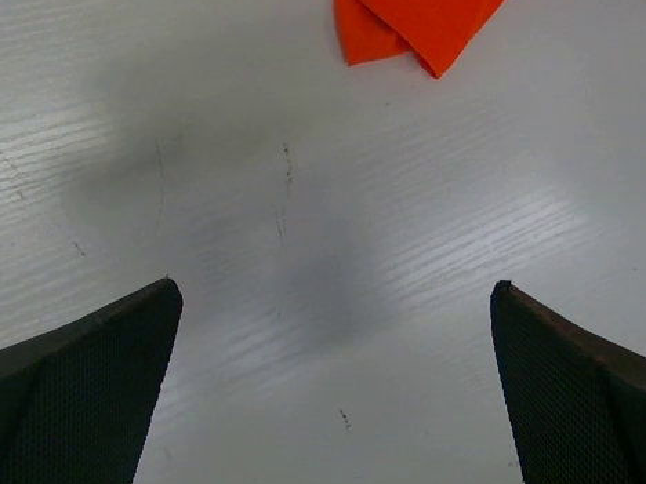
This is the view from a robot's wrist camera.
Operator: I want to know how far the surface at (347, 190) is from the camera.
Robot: About 253 mm.
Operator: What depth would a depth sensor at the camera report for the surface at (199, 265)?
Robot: About 238 mm.
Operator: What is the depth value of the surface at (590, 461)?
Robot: About 84 mm.
